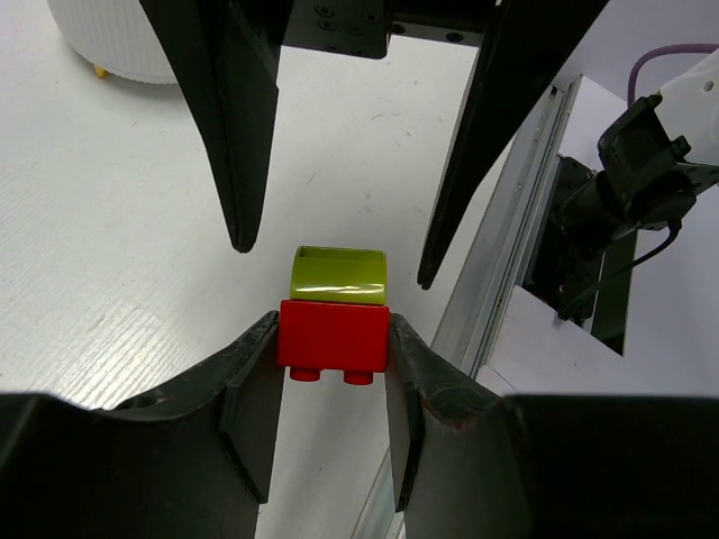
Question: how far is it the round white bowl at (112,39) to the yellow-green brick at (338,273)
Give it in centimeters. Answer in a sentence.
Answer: From the round white bowl at (112,39) to the yellow-green brick at (338,273) it is 29.6 cm.

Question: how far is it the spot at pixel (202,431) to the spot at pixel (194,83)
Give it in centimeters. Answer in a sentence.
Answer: From the spot at pixel (202,431) to the spot at pixel (194,83) it is 9.4 cm.

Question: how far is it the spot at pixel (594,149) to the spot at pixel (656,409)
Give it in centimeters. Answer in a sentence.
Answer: From the spot at pixel (594,149) to the spot at pixel (656,409) it is 60.2 cm.

